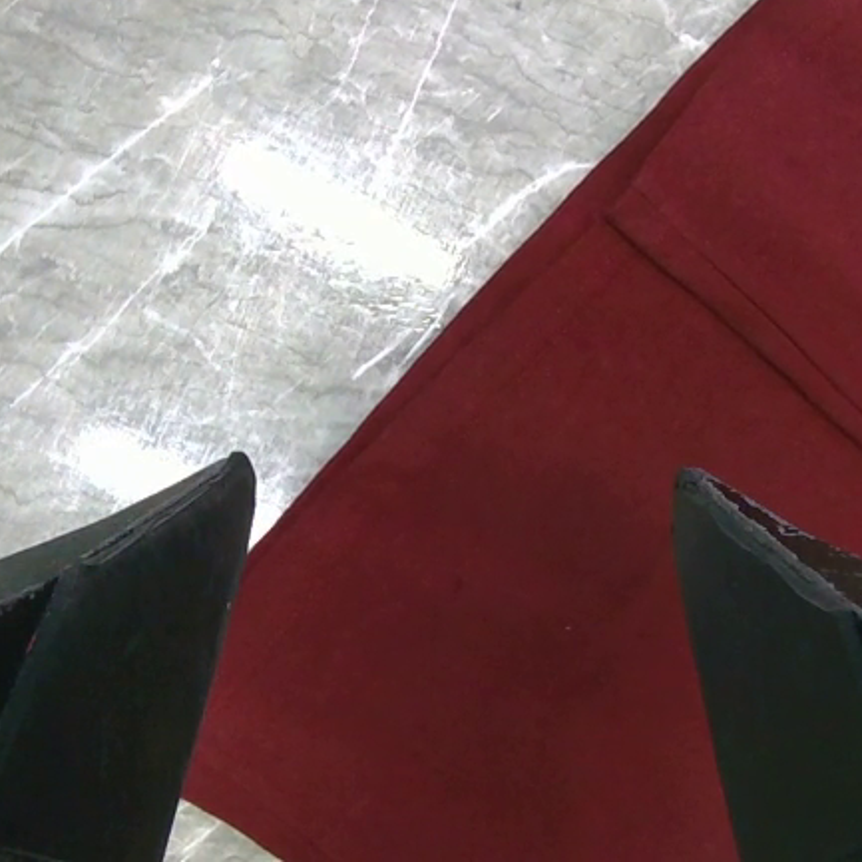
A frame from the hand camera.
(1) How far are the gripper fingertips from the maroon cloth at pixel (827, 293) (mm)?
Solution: Around 178 millimetres
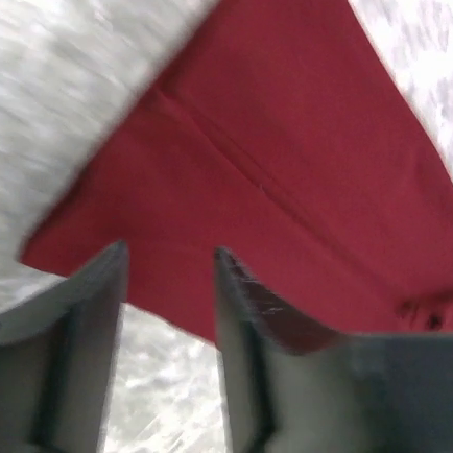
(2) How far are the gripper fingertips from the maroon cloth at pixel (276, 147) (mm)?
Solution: Around 149 millimetres
